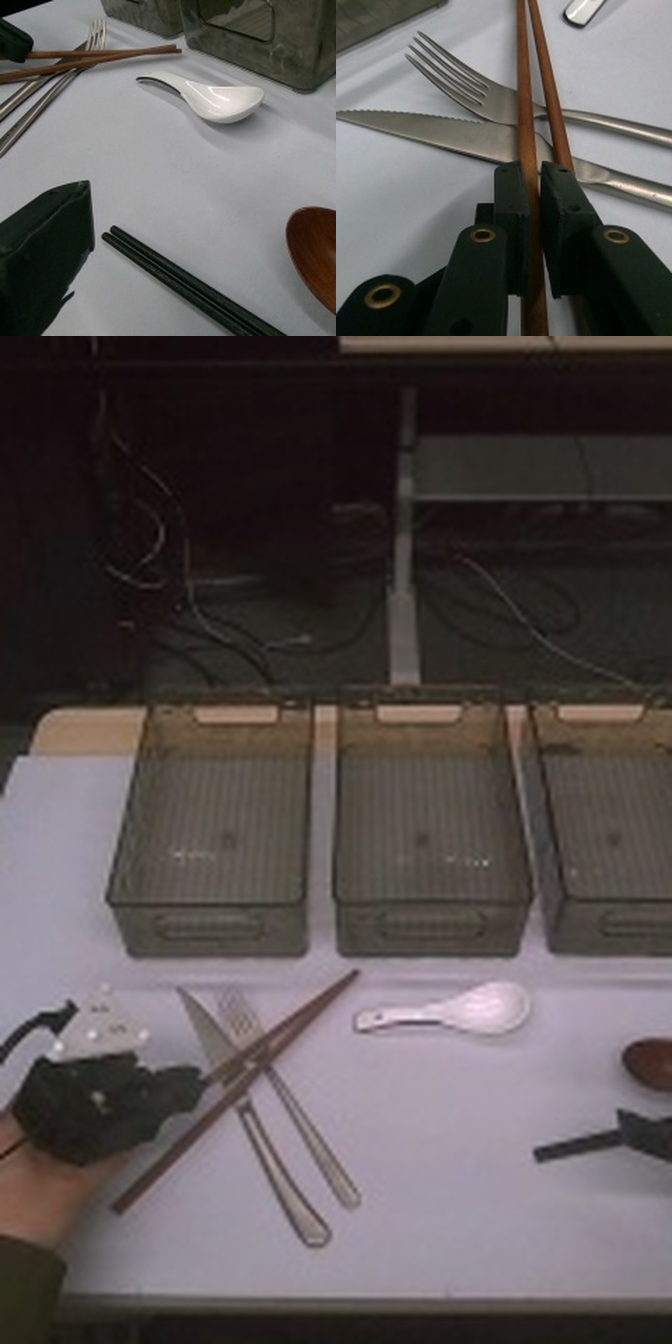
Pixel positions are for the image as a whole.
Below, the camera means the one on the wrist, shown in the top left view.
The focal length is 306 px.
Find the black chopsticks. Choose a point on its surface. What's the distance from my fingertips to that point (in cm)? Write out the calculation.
Where the fingertips would meet: at (231, 186), depth ≈ 11.2 cm
Black chopsticks: at (184, 285), depth ≈ 14.0 cm
Ahead = object depth - fingertip depth = 14.0 - 11.2 = 2.8 cm
Right of the fingertips ≈ -1.9 cm
Down from the fingertips ≈ 4.7 cm
Straight-line distance = √(ahead² + right² + down²) = √(2.8² + (-1.9)² + 4.7²) = 5.8 cm
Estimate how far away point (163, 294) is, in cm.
13.9
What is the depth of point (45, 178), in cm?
20.5
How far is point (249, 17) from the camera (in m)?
0.225
